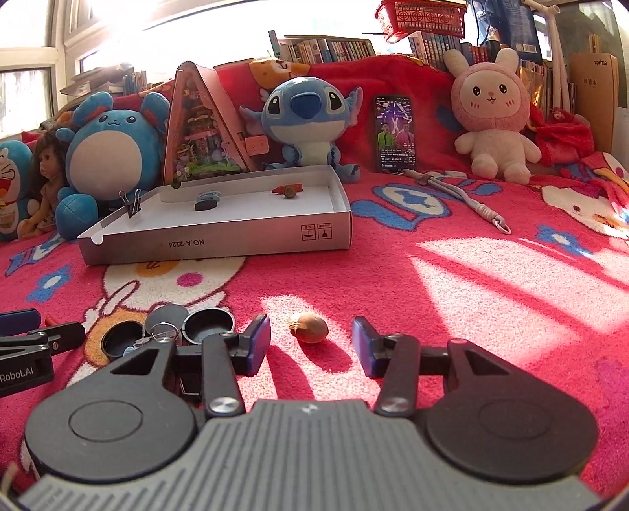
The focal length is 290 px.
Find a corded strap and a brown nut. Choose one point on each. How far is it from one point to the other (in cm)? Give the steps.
Corded strap: at (468, 201), depth ≈ 33.2 cm
Brown nut: at (309, 332), depth ≈ 15.3 cm
Gap in the image plane ≈ 22.8 cm
Depth gap = 33.2 - 15.3 = 17.9 cm
Straight-line distance = sqrt(gap in the image plane^2 + depth gap^2) = sqrt(22.8^2 + 17.9^2) = 29.0 cm
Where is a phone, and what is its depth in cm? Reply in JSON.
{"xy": [395, 134], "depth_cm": 51.6}
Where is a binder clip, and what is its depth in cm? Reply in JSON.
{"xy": [133, 206], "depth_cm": 36.7}
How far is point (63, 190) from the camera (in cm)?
38.8
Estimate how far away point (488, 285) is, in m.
0.188
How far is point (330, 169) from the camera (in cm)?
42.7
